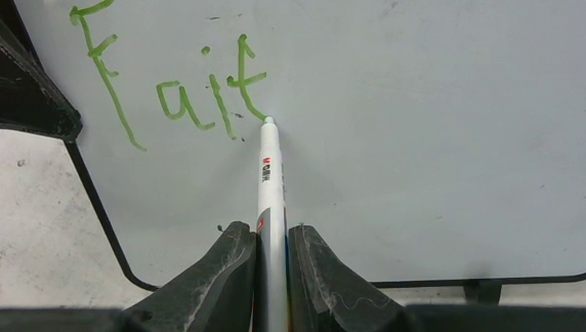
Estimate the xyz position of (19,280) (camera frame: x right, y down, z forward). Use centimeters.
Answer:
(-20.4, 8.5, 32.2)

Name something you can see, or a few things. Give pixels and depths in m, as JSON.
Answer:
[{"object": "small glossy white whiteboard", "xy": [464, 86], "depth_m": 0.195}, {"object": "slim white marker", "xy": [267, 178], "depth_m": 0.177}]

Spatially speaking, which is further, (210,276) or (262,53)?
(262,53)

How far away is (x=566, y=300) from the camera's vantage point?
0.954 feet

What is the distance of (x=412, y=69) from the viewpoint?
19.1cm

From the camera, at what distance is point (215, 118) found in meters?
0.208

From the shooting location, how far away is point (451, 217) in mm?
241

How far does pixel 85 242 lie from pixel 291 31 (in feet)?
0.809

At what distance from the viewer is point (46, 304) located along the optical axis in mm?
312

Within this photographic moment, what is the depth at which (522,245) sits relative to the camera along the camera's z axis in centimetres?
25.2

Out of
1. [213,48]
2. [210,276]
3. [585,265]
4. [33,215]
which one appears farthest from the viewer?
[33,215]

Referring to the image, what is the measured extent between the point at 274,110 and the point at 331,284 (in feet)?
0.417

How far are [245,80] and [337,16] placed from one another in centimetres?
4.8

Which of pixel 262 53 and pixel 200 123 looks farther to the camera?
pixel 200 123

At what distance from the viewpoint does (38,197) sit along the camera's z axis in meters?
0.355

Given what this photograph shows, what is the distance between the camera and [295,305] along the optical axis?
3.93 inches

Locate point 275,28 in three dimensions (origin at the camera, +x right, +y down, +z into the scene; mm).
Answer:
(-7, -56, 182)

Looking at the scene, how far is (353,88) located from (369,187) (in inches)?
2.26
